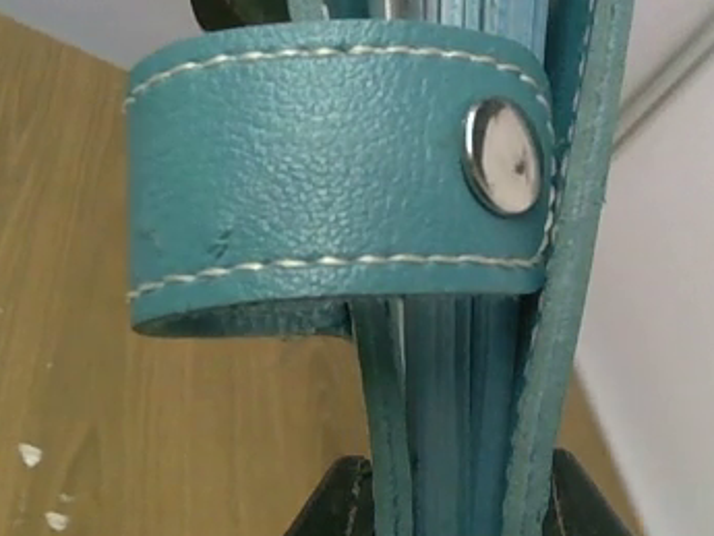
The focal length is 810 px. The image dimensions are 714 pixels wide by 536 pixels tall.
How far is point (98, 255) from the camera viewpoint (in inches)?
19.64

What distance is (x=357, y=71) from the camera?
61 mm

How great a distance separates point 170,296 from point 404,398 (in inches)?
0.92

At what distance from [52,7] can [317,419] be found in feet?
1.260

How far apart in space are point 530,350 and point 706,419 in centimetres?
64.1

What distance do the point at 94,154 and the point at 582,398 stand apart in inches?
17.66

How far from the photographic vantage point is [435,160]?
6.1 cm

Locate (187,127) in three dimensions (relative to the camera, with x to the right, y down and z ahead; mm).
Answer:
(-13, -11, 64)

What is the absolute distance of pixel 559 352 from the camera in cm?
6.8

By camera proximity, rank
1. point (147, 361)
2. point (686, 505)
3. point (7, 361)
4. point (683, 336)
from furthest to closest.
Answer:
point (683, 336)
point (686, 505)
point (147, 361)
point (7, 361)

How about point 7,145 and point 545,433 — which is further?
point 7,145

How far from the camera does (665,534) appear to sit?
0.640m

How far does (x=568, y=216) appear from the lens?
0.223ft

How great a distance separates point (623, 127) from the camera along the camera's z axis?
2.620 ft

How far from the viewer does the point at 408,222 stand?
6.0 cm

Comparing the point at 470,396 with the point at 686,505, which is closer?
the point at 470,396

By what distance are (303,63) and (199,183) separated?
1.2 cm

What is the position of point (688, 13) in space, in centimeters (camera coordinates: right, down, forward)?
(31.6, -24.4, 73.3)

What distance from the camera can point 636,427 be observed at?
69.5 centimetres

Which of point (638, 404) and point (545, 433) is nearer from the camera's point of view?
point (545, 433)

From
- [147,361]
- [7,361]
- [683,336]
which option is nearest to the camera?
[7,361]

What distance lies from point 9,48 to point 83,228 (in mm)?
169

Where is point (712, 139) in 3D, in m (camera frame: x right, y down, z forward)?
(0.330, -0.119, 0.714)
